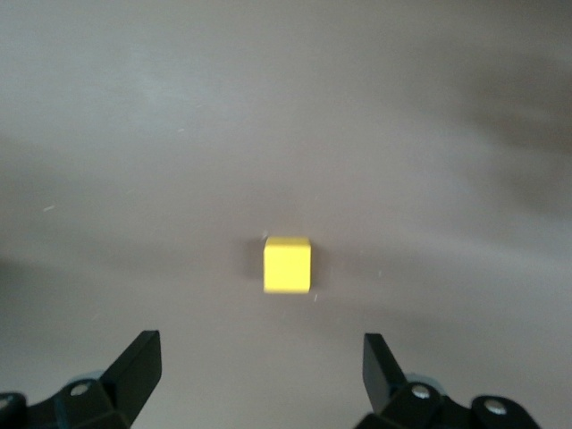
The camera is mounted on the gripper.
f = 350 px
is it lined up with the yellow block at pixel <287, 264> within 2 inches or not
Return a boolean. Answer: true
Measured only along the gripper's pointing direction, how far away from the fingertips is the yellow block at pixel <287, 264>? Answer: I'd say 8 inches.
